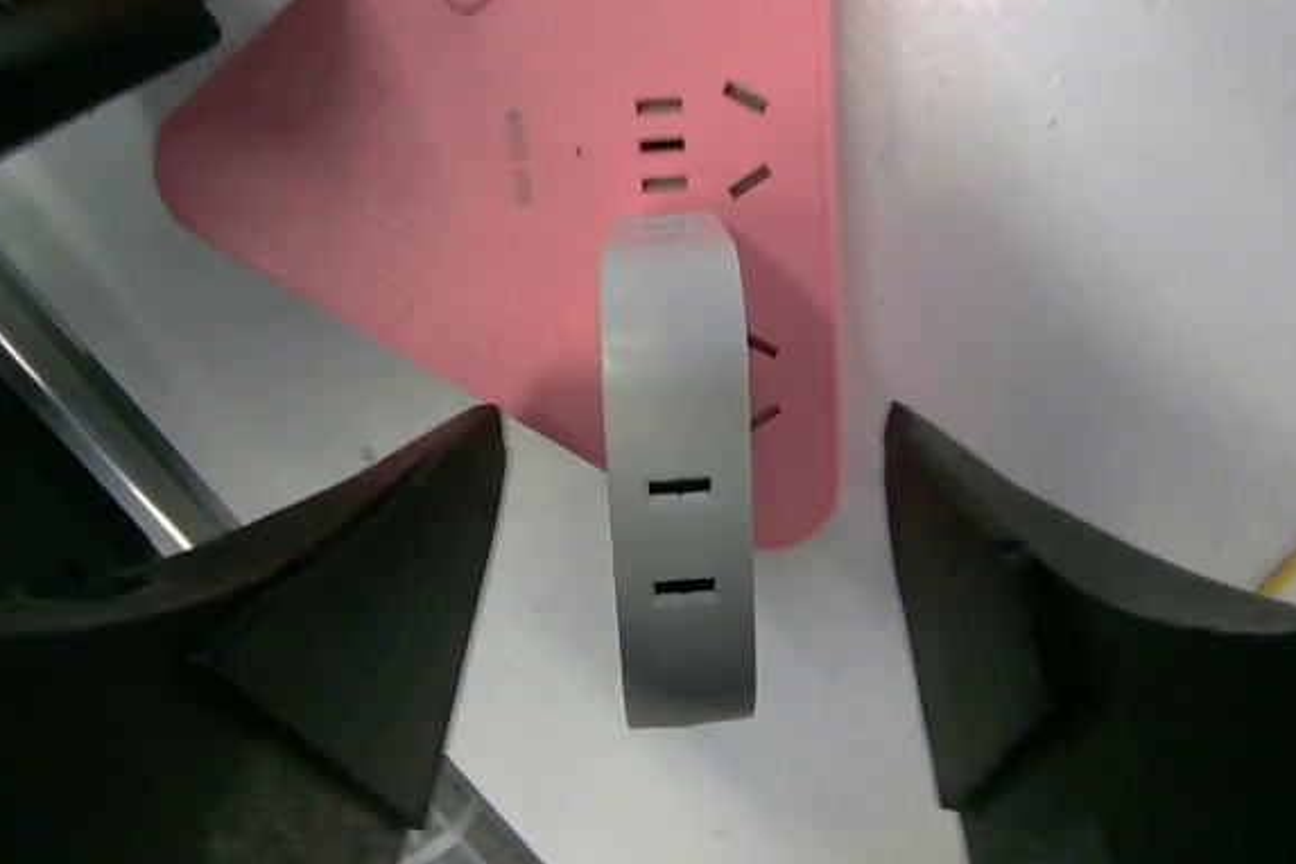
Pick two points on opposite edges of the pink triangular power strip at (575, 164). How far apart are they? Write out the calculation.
Actual span ≈ 11.3 cm
Endpoints: (157, 169), (833, 162)
Span in the image = √((833 − 157)² + (169 − 162)²) = 676 px
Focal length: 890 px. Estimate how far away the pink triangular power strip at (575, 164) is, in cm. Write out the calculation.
Depth = focal length × actual span / span in the image = 890 × 11.3 / 676 = 14.9 cm
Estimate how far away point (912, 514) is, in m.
0.12
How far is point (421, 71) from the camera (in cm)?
14.4
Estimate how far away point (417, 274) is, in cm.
15.2
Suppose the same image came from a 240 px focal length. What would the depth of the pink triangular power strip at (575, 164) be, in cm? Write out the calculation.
Depth = focal length × actual span / span in the image = 240 × 11.3 / 676 = 4.0 cm
